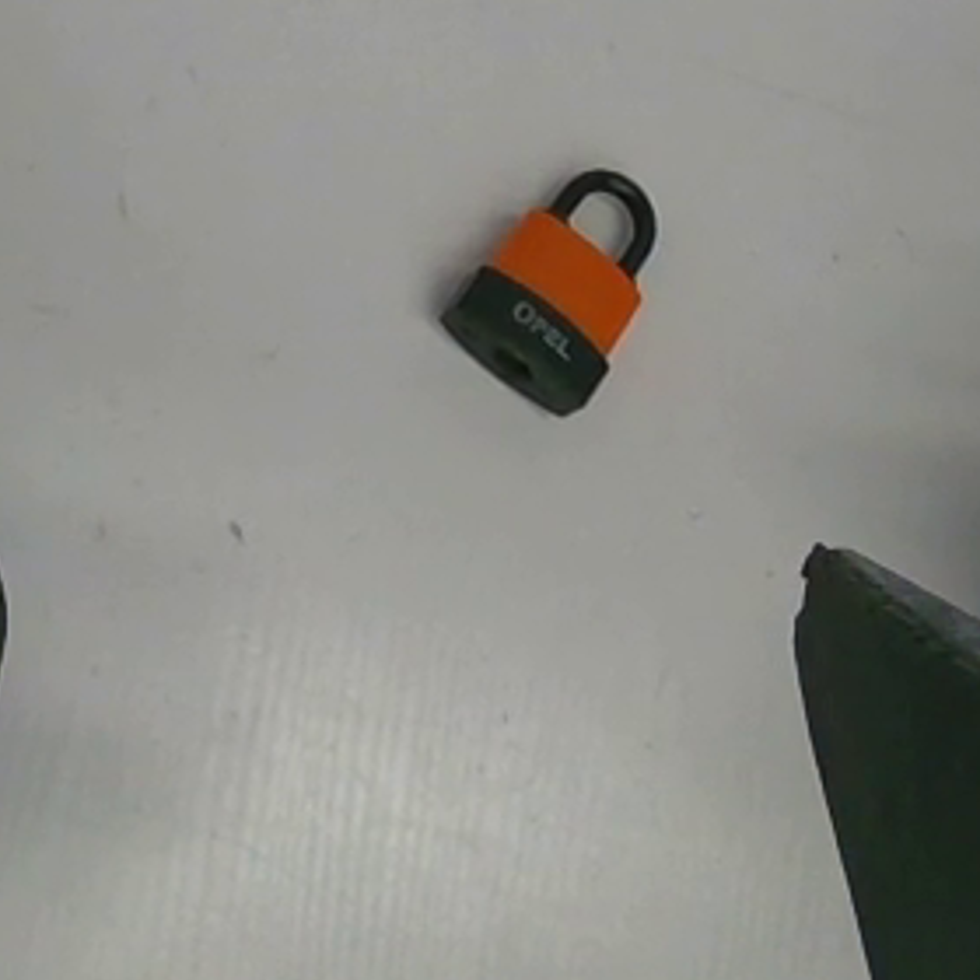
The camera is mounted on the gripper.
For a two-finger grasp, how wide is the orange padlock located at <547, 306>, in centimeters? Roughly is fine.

About 4 cm, judging by the image.

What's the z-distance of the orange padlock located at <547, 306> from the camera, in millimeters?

It's 372 mm away.

